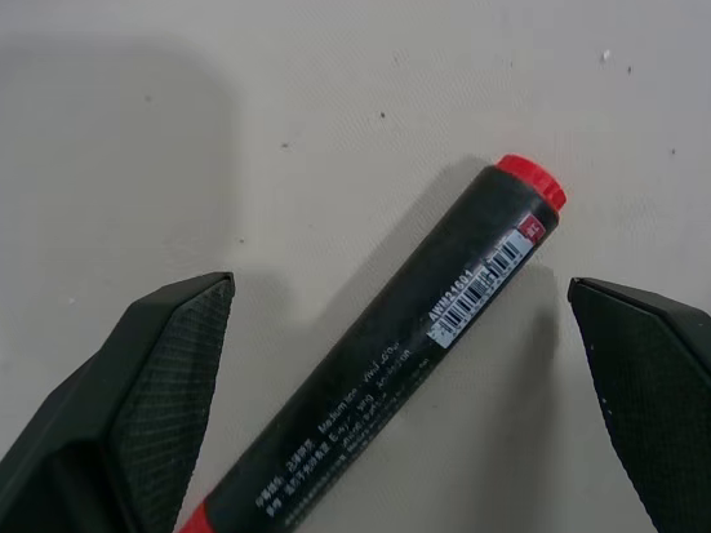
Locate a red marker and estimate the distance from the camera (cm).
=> (434, 347), 10 centimetres
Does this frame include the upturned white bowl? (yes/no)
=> no
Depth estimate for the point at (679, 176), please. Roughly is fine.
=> Approximately 10 centimetres.
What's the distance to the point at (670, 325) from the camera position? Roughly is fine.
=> It's 7 centimetres away.
